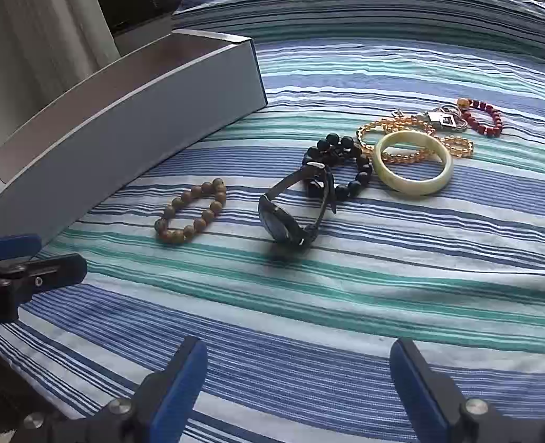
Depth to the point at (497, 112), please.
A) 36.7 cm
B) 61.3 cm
A
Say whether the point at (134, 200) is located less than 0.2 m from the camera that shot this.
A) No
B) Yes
A
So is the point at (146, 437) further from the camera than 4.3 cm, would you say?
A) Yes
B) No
A
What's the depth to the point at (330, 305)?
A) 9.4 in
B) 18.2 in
A
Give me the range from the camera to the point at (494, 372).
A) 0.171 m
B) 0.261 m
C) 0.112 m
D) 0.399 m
A
